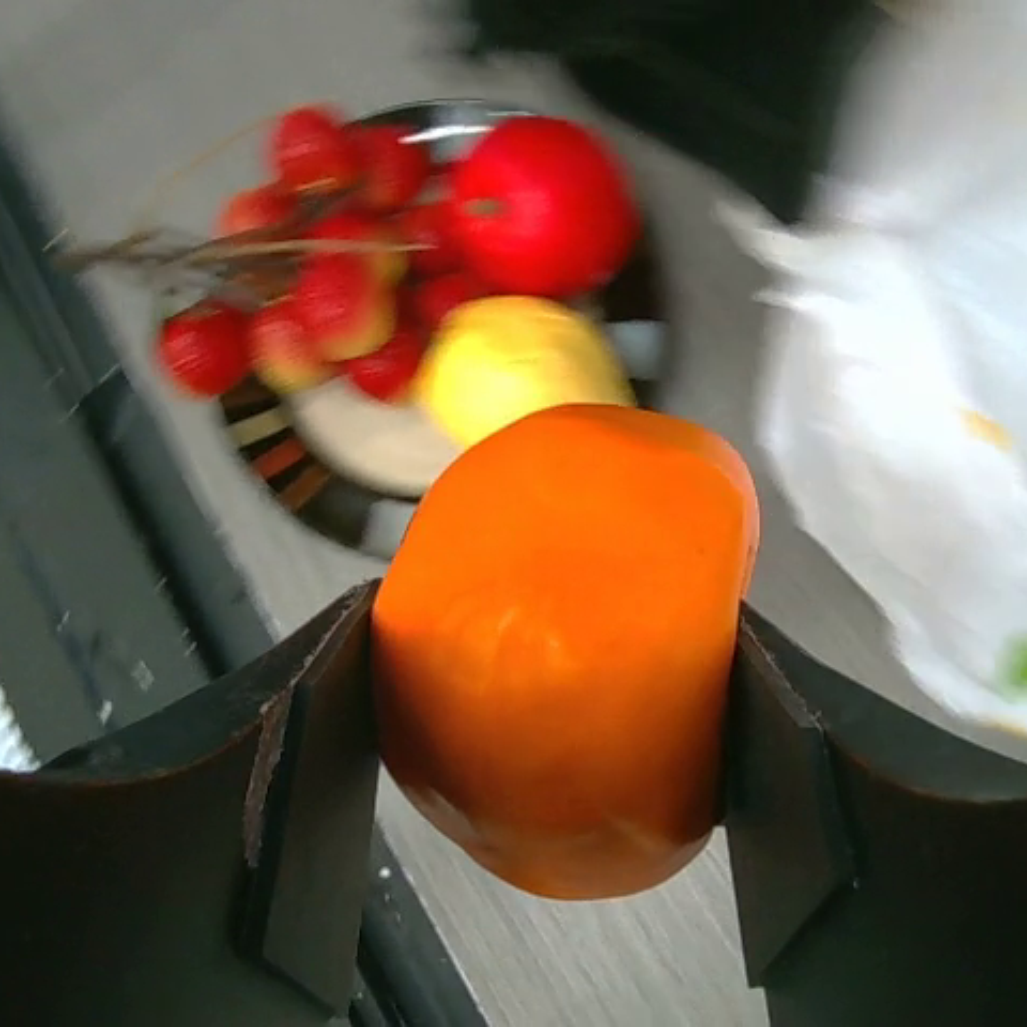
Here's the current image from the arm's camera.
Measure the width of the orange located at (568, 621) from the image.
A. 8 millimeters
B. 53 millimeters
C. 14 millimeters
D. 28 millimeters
B
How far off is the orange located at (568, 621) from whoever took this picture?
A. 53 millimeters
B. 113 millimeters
B
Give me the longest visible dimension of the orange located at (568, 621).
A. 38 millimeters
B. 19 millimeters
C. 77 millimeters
C
